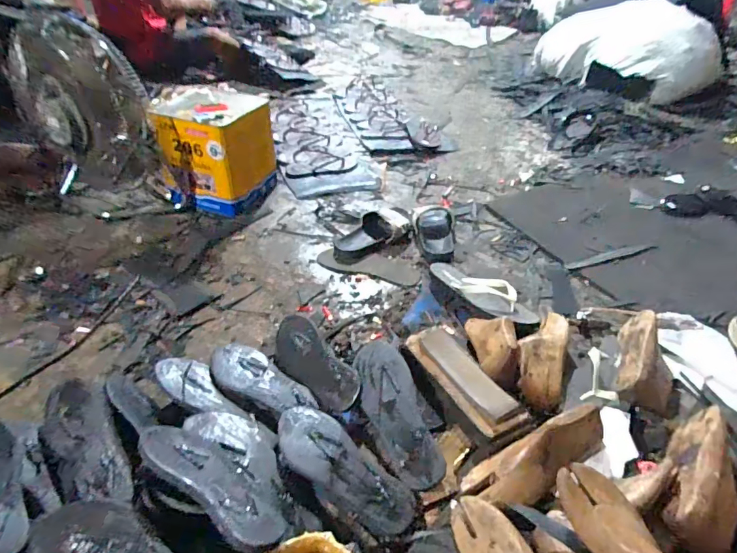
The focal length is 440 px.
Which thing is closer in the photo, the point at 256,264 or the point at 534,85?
the point at 256,264

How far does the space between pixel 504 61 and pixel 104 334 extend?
8.260 feet

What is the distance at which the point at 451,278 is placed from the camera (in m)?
0.98

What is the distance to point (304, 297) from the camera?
0.97m

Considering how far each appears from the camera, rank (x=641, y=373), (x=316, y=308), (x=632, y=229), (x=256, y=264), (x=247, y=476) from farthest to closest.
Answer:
(x=632, y=229), (x=256, y=264), (x=316, y=308), (x=641, y=373), (x=247, y=476)

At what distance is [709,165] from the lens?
151.2 cm

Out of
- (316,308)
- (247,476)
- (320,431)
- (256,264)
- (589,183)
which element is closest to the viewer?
(247,476)

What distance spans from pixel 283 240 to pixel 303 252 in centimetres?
7.7

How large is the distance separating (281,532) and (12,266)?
97.5 cm

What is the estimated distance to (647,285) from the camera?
3.317 ft

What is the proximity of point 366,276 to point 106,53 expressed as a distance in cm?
77.1

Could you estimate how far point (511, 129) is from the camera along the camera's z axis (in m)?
1.79

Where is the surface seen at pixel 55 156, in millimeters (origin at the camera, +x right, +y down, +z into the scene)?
(-854, -327, 1207)

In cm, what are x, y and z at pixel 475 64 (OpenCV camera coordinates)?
(60.6, -120.2, 250.9)

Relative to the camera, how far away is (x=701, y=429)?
2.235 ft

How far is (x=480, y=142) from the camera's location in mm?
1666

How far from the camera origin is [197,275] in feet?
3.43

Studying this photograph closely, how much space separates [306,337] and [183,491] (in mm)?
335

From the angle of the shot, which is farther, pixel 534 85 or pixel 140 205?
pixel 534 85

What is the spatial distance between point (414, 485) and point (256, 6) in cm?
268.0

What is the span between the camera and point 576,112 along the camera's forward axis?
73.41 inches

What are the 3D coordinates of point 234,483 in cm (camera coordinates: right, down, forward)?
(-17.2, 26.6, 56.8)
